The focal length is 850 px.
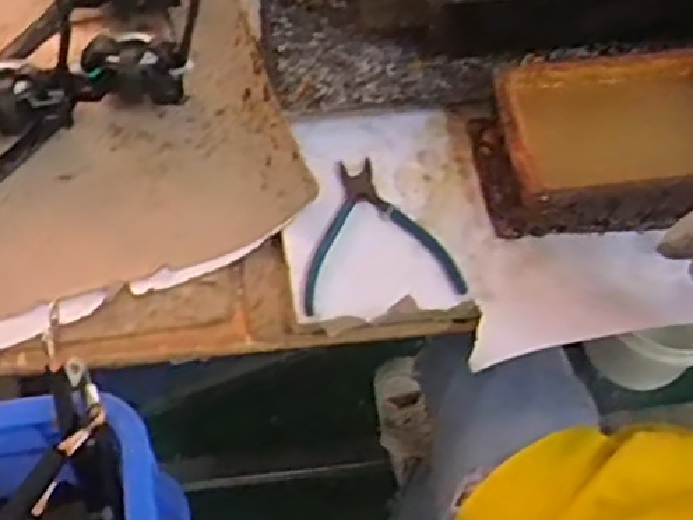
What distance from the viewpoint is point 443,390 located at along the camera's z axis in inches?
29.27

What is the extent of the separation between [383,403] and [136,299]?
0.64 m

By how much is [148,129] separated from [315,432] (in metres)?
0.77

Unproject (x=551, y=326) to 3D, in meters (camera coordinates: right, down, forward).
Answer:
(0.159, 0.052, 0.656)

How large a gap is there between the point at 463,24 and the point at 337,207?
21.1 cm

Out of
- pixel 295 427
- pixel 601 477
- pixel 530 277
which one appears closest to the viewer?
pixel 601 477

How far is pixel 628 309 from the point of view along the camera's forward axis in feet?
2.15

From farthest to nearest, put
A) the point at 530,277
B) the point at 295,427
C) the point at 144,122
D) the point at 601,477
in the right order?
the point at 295,427
the point at 144,122
the point at 530,277
the point at 601,477

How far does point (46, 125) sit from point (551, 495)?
522 mm

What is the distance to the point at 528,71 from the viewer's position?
2.321ft

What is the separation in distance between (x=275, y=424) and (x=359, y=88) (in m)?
0.80

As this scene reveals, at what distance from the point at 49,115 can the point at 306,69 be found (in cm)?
22.9

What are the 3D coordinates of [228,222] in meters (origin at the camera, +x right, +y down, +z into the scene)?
(-0.101, -0.032, 0.733)

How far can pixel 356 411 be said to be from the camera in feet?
4.75

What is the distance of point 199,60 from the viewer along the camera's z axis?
806 millimetres

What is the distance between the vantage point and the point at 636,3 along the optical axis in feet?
2.47

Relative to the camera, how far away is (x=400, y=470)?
1266 mm

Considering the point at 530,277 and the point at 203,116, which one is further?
the point at 203,116

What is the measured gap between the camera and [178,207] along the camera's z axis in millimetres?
756

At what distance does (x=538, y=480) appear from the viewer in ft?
2.04

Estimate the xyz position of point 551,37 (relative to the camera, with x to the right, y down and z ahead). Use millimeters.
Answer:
(192, -209, 793)

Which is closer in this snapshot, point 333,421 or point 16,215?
point 16,215

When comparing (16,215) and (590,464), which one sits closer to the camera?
(590,464)
